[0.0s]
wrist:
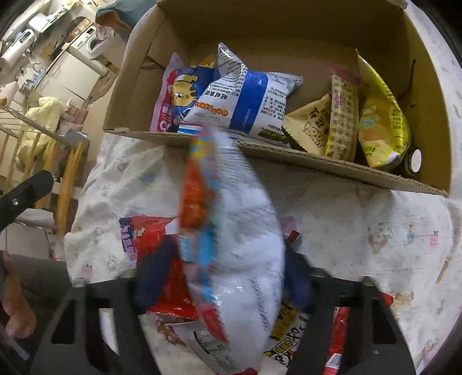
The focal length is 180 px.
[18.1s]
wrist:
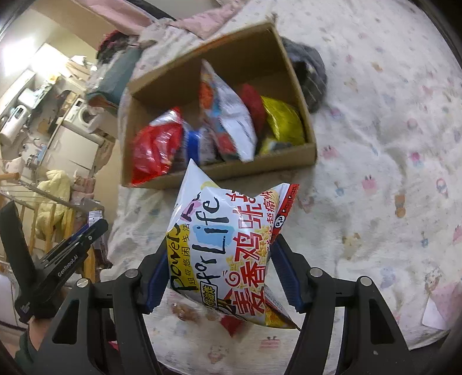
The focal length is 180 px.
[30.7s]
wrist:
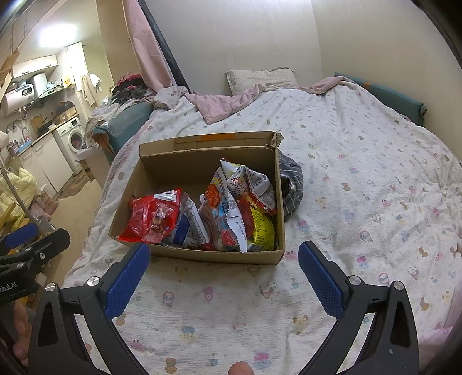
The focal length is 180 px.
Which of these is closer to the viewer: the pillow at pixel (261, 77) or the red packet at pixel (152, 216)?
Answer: The red packet.
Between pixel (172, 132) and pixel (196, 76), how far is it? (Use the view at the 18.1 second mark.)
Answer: 11.7 centimetres.
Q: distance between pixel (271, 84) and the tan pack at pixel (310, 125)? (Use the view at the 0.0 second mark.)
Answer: 5.0 centimetres.
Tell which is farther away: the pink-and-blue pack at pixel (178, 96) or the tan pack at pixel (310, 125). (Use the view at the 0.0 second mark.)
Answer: The pink-and-blue pack.
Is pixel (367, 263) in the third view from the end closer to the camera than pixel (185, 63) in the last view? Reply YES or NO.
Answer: YES.
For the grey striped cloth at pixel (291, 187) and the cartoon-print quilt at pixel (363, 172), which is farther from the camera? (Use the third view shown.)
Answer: The cartoon-print quilt.
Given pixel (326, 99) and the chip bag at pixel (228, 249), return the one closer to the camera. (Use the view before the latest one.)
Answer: The chip bag at pixel (228, 249).
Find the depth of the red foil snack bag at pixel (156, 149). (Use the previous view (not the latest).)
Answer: 23.3 centimetres.
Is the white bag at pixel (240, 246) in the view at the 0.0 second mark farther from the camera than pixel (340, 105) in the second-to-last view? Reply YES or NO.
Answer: NO.
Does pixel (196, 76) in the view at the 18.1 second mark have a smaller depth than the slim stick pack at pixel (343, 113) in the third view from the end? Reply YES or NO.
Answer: NO.
